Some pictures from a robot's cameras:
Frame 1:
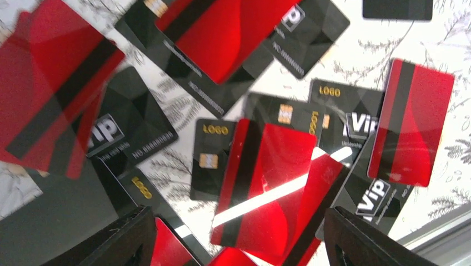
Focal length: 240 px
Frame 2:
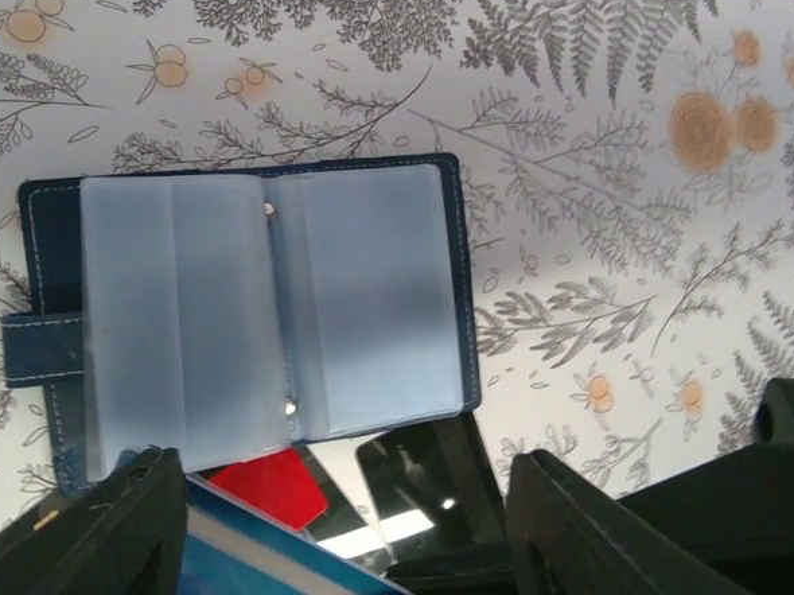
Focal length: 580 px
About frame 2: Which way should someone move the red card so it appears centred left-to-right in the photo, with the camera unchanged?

Right.

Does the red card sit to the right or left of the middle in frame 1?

Right.

